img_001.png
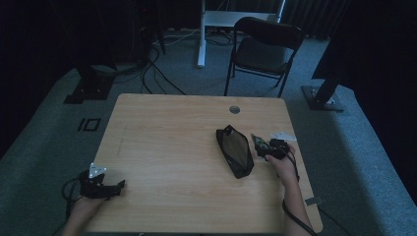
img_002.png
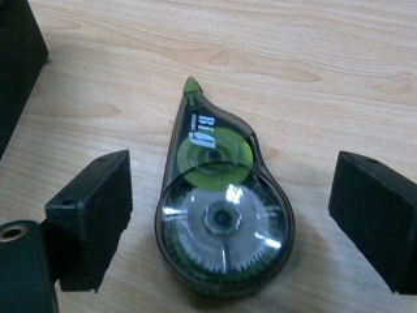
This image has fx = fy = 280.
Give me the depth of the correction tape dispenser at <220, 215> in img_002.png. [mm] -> 100 millimetres
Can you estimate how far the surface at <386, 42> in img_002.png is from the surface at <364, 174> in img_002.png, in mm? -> 140 millimetres
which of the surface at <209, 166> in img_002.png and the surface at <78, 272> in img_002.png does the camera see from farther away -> The surface at <209, 166> in img_002.png
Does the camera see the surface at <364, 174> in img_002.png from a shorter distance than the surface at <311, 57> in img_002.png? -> Yes
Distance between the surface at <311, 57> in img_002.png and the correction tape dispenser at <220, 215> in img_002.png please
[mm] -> 120 millimetres
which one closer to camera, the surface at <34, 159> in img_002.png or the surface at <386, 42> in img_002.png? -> The surface at <34, 159> in img_002.png
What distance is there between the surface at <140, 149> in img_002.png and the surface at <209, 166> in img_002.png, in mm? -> 40 millimetres
